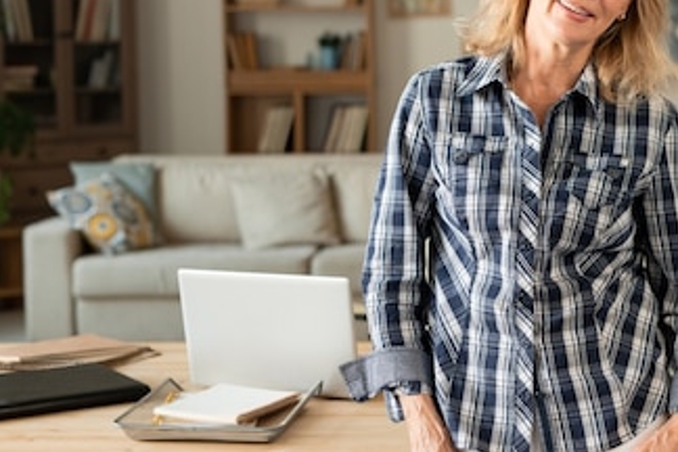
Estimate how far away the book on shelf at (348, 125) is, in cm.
955.5
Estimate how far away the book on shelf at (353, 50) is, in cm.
960.9
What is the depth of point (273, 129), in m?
9.586
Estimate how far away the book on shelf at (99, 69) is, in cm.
925.8
